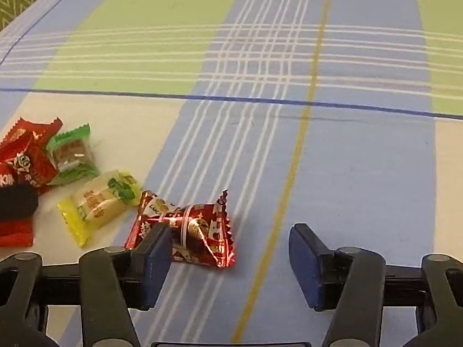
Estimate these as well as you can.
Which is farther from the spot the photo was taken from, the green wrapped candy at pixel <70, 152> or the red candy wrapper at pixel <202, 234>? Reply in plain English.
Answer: That would be the green wrapped candy.
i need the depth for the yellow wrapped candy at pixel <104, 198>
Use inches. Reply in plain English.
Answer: Close to 7.9 in.
